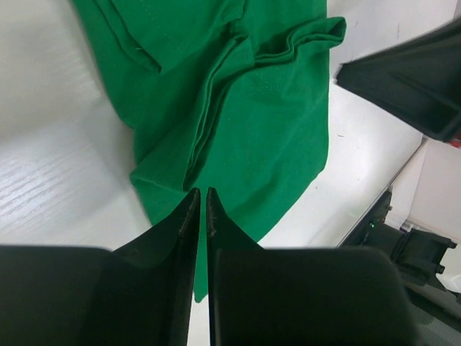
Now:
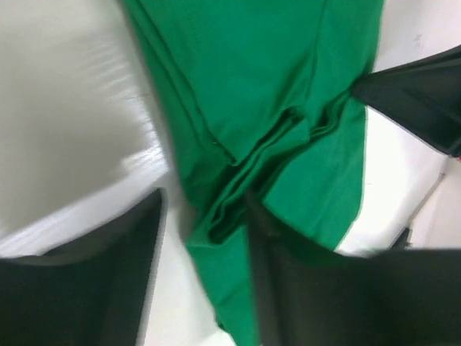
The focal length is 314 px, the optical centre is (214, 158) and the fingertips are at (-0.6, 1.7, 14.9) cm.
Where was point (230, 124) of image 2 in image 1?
[154, 30]
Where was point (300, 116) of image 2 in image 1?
[243, 36]
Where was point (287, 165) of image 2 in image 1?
[229, 89]
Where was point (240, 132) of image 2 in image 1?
[166, 39]
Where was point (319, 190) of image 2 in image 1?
[274, 126]
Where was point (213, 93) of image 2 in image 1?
out of view
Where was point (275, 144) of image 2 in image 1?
[220, 69]
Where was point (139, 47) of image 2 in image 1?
out of view
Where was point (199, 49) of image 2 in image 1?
out of view
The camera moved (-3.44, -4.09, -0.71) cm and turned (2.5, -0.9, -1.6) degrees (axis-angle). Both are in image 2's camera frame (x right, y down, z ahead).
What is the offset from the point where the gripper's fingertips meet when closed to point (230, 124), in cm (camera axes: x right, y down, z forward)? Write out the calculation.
Same point in image 1: (154, 30)
Lens distortion: small
With the camera's turn undone = (154, 30) rotated by (-2.5, 0.9, 1.6) degrees = (163, 45)
Shift in y = 45 - 124 = -79 px
Pixels from centre = 45 - 158 = -113 px
Depth = (focal length * move down - pixels from centre * move ahead) / shift = (314 * (-4.09) - (-113) * (-0.71)) / (-79) = (-1284.26 - 80.23) / (-79) = -1364.49 / (-79) = 17.3 cm
Right of the camera = (x - centre x) * depth / focal length = (230 - 214) * 17.3 / 314 = 0.9 cm
Down from the camera = (y - centre y) * depth / focal length = (124 - 158) * 17.3 / 314 = -1.9 cm
From the fingertips = (right, down, depth) - fingertips = (0.9, -1.9, 17.3) - (-0.6, 1.7, 14.9) = (1.5, -3.6, 2.4) cm
Between the fingers? no
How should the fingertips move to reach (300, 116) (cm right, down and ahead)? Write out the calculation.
Same point in image 1: (243, 36)
Lens distortion: small
With the camera's turn undone = (243, 36) rotated by (-2.5, 0.9, 1.6) degrees = (251, 52)
Shift in y = 52 - 116 = -64 px
Pixels from centre = 52 - 158 = -106 px
Depth = (focal length * move down - pixels from centre * move ahead) / shift = (314 * (-4.09) - (-106) * (-0.71)) / (-64) = (-1284.26 - 75.26) / (-64) = -1359.52 / (-64) = 21.2 cm
Right of the camera = (x - centre x) * depth / focal length = (300 - 214) * 21.2 / 314 = 5.8 cm
Down from the camera = (y - centre y) * depth / focal length = (116 - 158) * 21.2 / 314 = -2.8 cm
From the fingertips = (right, down, depth) - fingertips = (5.8, -2.8, 21.2) - (-0.6, 1.7, 14.9) = (6.4, -4.5, 6.3) cm
Between the fingers? no
